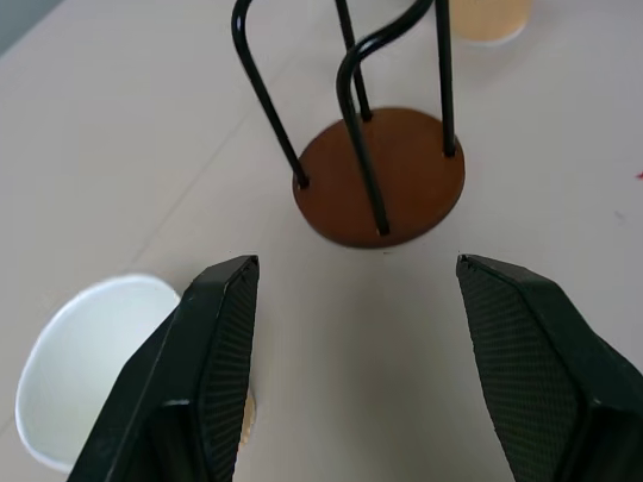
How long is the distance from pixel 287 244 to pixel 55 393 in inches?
6.00

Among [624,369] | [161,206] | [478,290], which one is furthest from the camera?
[161,206]

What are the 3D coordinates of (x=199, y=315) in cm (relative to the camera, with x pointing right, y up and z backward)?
(-1.9, -1.2, -7.2)

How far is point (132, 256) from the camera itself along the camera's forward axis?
13.07 inches

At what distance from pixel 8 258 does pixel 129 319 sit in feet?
0.778

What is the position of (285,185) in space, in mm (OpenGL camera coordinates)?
(-25, 39, -323)

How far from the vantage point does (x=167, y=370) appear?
64mm

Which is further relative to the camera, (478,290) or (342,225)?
(342,225)

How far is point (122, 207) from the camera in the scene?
1.193ft

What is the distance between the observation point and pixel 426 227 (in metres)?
0.269

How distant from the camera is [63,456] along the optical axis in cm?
16.2

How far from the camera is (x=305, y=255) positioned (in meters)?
0.289

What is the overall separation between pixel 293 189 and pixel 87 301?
0.493ft

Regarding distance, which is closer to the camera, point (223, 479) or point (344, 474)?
point (223, 479)

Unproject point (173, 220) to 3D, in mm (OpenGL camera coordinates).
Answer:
(-108, 15, -338)

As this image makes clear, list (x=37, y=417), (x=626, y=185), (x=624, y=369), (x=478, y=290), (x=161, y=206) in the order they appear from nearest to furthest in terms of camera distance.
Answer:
1. (x=624, y=369)
2. (x=478, y=290)
3. (x=37, y=417)
4. (x=626, y=185)
5. (x=161, y=206)

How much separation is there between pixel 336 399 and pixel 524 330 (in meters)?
0.172

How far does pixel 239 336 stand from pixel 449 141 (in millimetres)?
232

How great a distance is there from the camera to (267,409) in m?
0.244

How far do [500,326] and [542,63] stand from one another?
289 millimetres

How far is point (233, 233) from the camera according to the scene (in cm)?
31.4

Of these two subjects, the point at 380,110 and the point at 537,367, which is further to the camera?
the point at 380,110

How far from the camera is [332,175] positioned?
0.305m
